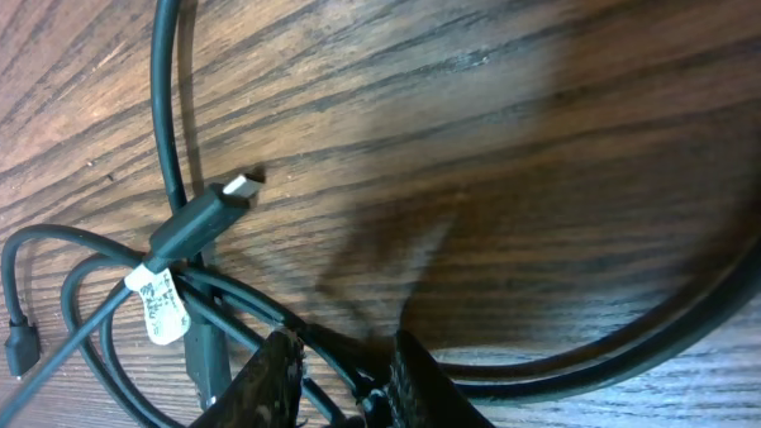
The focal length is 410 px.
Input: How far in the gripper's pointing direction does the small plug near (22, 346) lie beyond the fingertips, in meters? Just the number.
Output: 0.067
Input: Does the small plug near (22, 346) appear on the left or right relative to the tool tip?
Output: left
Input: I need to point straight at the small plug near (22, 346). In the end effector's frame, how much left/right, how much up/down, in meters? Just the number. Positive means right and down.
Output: -0.150, 0.066
